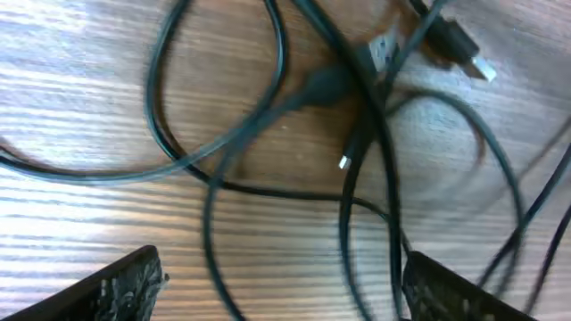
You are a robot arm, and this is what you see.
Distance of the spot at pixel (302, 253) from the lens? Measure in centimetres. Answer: 15.5 centimetres
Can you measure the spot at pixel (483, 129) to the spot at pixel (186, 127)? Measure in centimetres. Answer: 14.3 centimetres
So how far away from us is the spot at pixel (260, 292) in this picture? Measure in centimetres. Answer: 16.1 centimetres
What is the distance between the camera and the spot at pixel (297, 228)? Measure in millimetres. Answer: 147 millimetres
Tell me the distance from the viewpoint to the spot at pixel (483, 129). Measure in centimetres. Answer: 14.6 centimetres
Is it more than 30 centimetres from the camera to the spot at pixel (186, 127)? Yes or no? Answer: no
